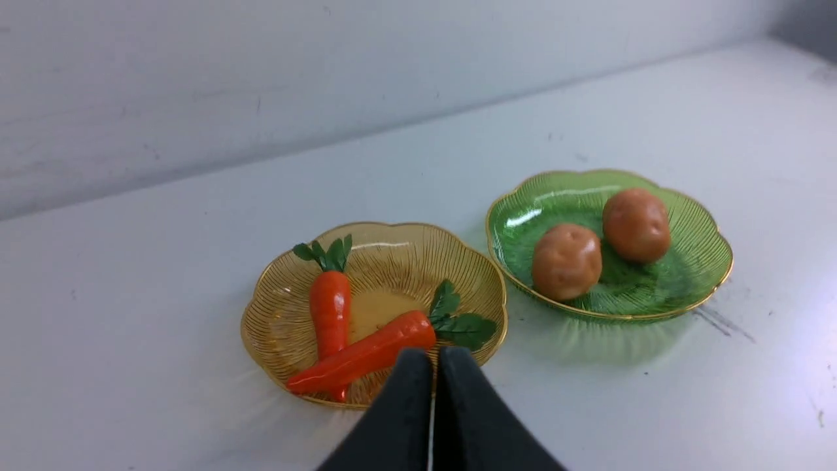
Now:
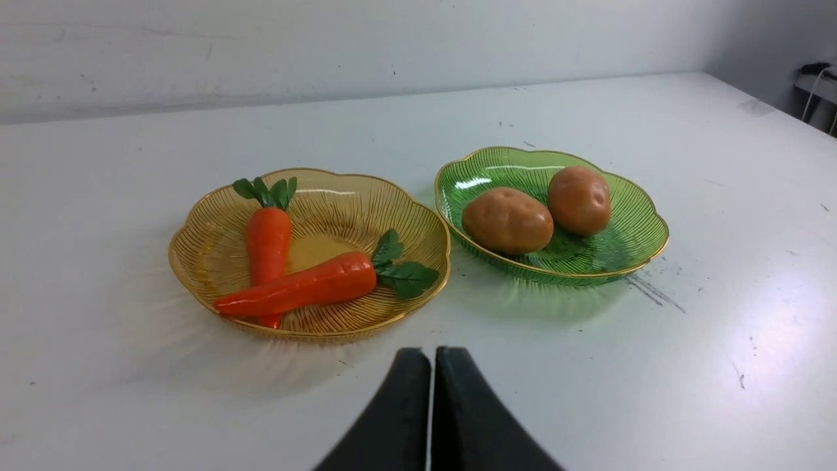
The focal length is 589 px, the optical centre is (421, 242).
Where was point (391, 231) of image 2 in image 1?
[446, 282]
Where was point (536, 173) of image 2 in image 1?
[590, 196]
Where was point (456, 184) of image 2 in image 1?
[508, 221]
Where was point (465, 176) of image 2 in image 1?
[517, 210]
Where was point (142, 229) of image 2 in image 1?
[214, 298]
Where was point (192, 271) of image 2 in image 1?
[262, 343]
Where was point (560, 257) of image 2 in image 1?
[620, 289]
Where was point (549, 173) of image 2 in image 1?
[604, 194]
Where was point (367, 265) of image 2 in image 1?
[425, 324]
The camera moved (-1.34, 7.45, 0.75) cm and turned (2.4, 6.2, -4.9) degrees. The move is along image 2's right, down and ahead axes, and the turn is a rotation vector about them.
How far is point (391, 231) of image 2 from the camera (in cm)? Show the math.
Match in image 1: (446, 282)
Lens distortion: small
Without the rotation = (446, 282) rotated by (-2.4, -6.2, 4.9) degrees = (378, 306)
Disparity in y = 306 - 231 = 75 px
Pixels from centre = 306 - 242 = 64 px
Depth = (focal length * move down - pixels from centre * move ahead) / disparity = (589 * 7.45 - 64 * 0.75) / 75 = (4388.05 - 48) / 75 = 4340.05 / 75 = 57.9 cm
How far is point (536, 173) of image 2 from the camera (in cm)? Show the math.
Match in image 1: (590, 196)
Lens distortion: small
Without the rotation = (590, 196) rotated by (-2.4, -6.2, 4.9) degrees = (525, 233)
Disparity in y = 233 - 173 = 60 px
Pixels from centre = 233 - 242 = -9 px
Depth = (focal length * move down - pixels from centre * move ahead) / disparity = (589 * 7.45 - (-9) * 0.75) / 60 = (4388.05 - (-6.75)) / 60 = 4394.8 / 60 = 73.2 cm
